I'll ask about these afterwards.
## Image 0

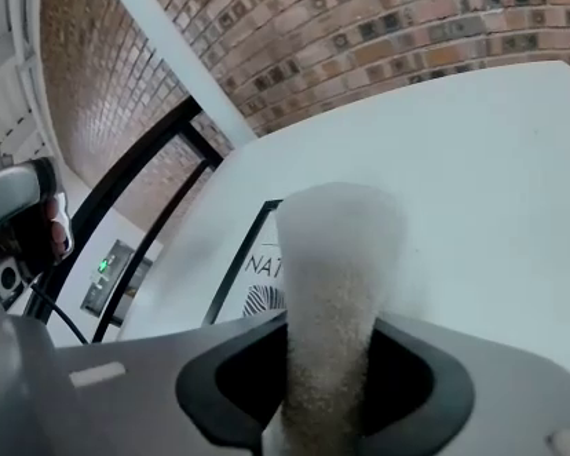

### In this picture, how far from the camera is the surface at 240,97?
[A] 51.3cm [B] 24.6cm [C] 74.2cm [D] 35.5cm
[C]

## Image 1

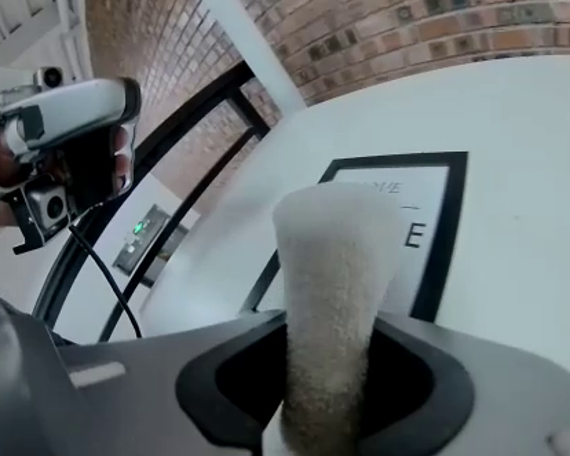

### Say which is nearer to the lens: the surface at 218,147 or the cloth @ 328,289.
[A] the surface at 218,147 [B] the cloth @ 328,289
[B]

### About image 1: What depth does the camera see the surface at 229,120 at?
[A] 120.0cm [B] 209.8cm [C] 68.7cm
[A]

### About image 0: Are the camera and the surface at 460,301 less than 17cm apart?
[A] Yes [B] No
[A]

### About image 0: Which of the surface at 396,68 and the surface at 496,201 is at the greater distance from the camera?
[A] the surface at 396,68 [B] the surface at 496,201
[A]

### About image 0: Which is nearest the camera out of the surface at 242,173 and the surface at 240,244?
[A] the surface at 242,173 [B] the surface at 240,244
[B]

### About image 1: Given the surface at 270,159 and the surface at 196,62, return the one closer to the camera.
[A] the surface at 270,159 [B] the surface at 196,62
[A]

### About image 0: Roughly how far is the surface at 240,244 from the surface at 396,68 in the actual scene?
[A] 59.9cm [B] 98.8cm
[A]

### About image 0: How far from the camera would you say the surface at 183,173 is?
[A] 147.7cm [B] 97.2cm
[A]

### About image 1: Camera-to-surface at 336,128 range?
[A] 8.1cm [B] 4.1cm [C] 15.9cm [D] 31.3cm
[D]

